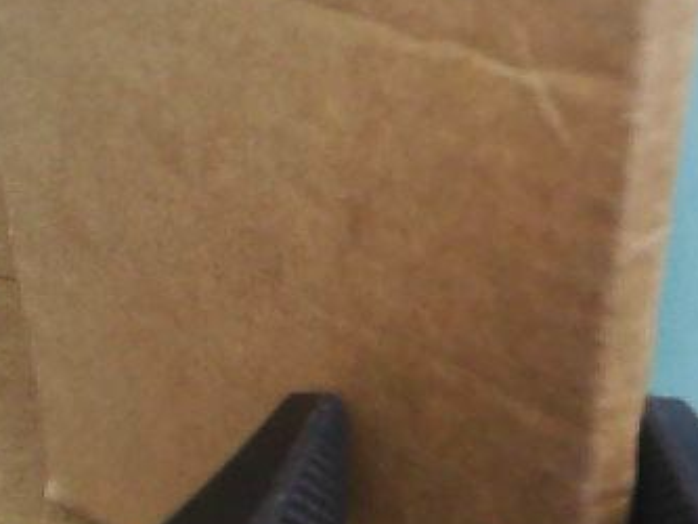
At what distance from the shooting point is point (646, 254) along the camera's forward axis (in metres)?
0.092

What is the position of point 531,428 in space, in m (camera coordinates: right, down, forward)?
(0.019, 0.017, 0.106)

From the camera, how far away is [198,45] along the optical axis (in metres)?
0.123

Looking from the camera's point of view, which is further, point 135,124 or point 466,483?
point 135,124

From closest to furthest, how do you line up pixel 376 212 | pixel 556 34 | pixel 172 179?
pixel 556 34, pixel 376 212, pixel 172 179

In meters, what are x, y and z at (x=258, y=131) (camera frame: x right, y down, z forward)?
(-0.010, -0.015, 0.122)

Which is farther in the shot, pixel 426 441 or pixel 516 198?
pixel 426 441

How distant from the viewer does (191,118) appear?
0.424 ft

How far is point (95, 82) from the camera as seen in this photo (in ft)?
0.460

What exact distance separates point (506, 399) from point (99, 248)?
0.236ft

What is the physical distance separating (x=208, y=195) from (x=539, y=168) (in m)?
0.052

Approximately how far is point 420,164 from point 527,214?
1.4 centimetres

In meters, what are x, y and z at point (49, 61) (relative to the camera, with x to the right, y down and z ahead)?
(-0.040, -0.027, 0.145)

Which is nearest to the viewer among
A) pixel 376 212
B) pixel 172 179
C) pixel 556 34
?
pixel 556 34

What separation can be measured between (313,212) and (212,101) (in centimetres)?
1.9

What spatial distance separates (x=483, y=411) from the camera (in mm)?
110

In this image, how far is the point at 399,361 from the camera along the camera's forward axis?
4.61 inches

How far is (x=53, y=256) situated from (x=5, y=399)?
60 millimetres

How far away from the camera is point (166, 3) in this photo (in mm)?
124

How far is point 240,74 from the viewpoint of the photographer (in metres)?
0.120

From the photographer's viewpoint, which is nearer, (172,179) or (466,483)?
(466,483)

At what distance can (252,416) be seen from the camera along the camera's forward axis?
0.143 m
